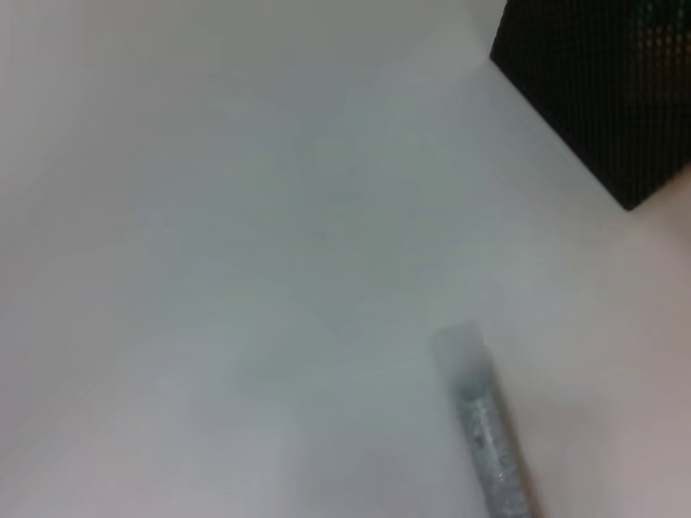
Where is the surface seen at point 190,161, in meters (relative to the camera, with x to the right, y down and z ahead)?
(-0.054, -0.034, 0.221)

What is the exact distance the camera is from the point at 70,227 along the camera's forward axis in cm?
21.6

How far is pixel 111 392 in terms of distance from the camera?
20.3cm

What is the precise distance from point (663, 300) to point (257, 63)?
6.10 inches

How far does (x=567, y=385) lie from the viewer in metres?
0.199

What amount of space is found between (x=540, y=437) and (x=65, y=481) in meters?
0.142

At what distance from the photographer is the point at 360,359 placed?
0.666 feet

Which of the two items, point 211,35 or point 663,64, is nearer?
point 663,64

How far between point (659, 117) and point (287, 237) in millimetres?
113

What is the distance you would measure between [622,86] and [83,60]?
0.176 meters

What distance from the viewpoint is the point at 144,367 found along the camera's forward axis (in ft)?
0.670

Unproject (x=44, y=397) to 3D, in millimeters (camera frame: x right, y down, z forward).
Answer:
(-94, 42, 203)

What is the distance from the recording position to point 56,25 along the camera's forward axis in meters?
0.235

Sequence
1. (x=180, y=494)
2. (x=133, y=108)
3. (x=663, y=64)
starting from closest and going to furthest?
(x=663, y=64) → (x=180, y=494) → (x=133, y=108)

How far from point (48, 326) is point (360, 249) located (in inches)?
3.99

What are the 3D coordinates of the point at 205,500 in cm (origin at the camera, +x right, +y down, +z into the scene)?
(-4.3, 7.1, 19.4)

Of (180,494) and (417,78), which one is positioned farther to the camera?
(417,78)

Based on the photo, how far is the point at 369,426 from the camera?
0.198 meters

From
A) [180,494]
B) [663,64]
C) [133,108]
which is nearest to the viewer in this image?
[663,64]

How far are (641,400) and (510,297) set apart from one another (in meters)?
0.049

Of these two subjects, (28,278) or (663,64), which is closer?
(663,64)

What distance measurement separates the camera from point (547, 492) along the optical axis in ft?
0.628

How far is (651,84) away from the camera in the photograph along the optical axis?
6.50 inches
